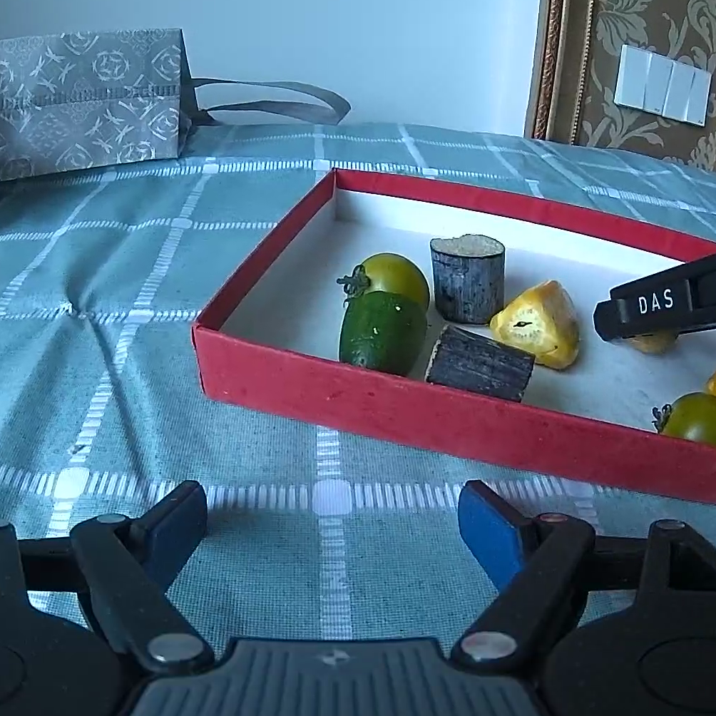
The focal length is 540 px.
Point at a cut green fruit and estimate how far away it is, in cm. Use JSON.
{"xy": [384, 326], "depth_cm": 20.0}
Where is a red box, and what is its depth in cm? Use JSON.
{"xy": [274, 378], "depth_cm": 18.4}
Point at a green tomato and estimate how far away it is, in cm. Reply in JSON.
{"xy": [697, 416], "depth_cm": 16.2}
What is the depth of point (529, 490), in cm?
17.5
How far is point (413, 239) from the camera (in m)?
0.32
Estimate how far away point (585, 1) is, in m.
0.52
